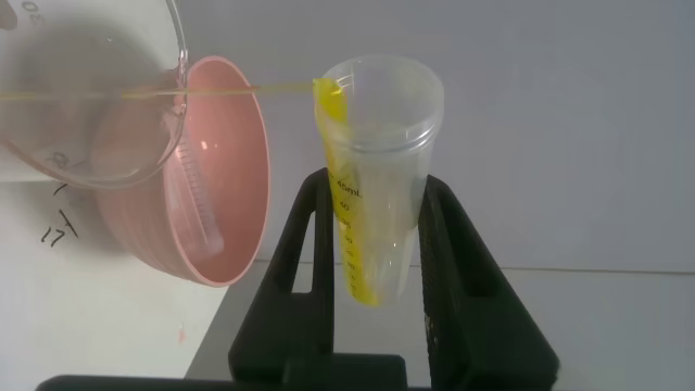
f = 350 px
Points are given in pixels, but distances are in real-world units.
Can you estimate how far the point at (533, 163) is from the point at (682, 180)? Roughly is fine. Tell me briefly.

Looks like 6 inches.

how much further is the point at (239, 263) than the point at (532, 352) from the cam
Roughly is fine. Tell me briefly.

Approximately 8 inches.

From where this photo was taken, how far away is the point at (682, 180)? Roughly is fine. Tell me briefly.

Around 13 inches.

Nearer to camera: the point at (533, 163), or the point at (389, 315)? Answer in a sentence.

The point at (533, 163) is nearer the lens.

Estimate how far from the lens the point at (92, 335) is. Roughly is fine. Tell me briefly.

Maybe 8 inches.

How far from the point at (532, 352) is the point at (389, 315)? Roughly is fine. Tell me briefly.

Looks like 17 inches.

